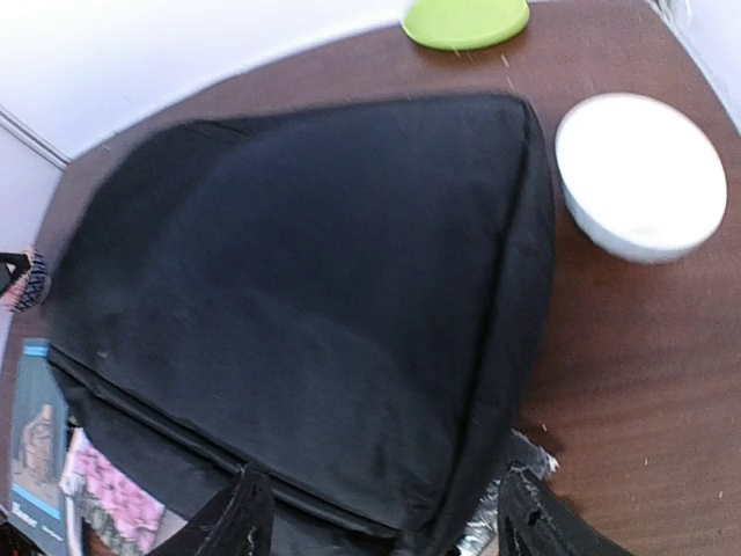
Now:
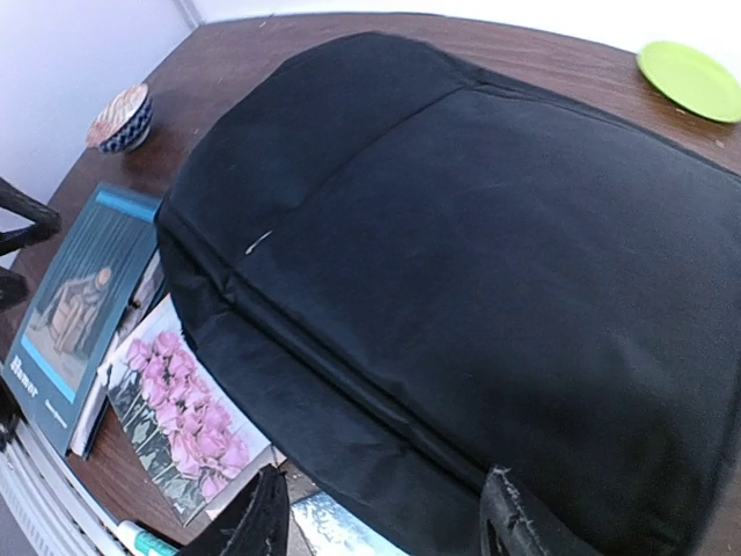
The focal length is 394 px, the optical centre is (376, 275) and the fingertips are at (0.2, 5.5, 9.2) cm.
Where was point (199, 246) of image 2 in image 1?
[72, 365]
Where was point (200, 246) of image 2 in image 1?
[73, 364]
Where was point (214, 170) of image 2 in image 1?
[68, 305]
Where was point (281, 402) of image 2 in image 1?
[138, 458]
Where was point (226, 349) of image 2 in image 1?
[105, 433]
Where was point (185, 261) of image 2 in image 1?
[70, 379]
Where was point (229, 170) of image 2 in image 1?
[76, 300]
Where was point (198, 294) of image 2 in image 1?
[83, 401]
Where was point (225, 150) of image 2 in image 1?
[70, 285]
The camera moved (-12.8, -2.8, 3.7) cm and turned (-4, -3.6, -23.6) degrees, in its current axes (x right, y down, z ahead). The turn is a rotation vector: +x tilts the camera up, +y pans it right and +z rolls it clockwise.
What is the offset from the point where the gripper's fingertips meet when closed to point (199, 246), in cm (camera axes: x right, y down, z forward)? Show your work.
In image 1: (72, 365)
Lens distortion: too large to triangulate
Depth by eye ~ 23.7 cm
Right of the camera ~ -11.4 cm
Down from the camera ~ -1.9 cm
From the fingertips = (right, down, depth) - fingertips = (-11.4, -1.9, 23.7) - (0.2, 5.5, 9.2) = (-11.6, -7.4, 14.5) cm
Is that point where the fingertips would close? no
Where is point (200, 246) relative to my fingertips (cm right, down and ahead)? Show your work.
In image 1: (73, 364)
Lens distortion: too large to triangulate
Depth by eye ~ 23.7 cm
Right of the camera ~ -11.4 cm
Down from the camera ~ -1.9 cm
From the fingertips = (right, down, depth) - fingertips = (-11.4, -1.9, 23.7) - (0.2, 5.5, 9.2) = (-11.6, -7.4, 14.5) cm
Is that point where the fingertips would close? no
